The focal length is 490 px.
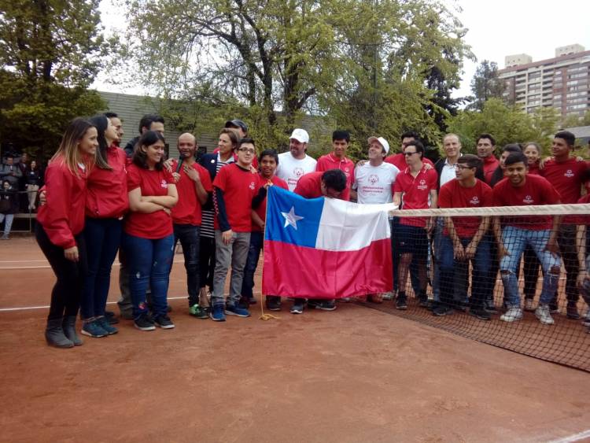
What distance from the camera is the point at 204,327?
16.8ft

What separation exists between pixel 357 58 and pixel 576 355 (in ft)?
50.5

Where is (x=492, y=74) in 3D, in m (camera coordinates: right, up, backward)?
(24.54, 18.25, -60.47)

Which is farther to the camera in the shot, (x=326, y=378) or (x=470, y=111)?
(x=470, y=111)

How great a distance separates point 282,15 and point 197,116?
190 inches

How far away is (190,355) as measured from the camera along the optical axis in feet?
13.7

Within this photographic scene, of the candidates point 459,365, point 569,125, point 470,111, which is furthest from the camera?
point 569,125

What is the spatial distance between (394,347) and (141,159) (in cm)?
308

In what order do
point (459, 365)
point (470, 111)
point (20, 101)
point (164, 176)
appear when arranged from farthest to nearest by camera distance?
1. point (470, 111)
2. point (20, 101)
3. point (164, 176)
4. point (459, 365)

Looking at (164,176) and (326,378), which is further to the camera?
(164,176)

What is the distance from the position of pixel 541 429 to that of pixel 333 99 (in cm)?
1613

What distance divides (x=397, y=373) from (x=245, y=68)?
54.4 ft

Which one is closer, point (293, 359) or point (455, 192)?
point (293, 359)

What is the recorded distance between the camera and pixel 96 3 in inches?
661

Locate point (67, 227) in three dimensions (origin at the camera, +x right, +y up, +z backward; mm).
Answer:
(-1889, -46, -4043)

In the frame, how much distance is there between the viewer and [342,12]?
1694cm

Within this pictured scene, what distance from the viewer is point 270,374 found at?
12.4 feet

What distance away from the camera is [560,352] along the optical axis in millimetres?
4672

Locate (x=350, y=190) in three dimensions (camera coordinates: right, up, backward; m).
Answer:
(0.79, 0.45, -6.98)

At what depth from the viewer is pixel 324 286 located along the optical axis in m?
6.07

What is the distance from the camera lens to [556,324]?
5.62 m

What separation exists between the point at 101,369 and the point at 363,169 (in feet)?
14.5

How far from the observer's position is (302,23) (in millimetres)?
16281
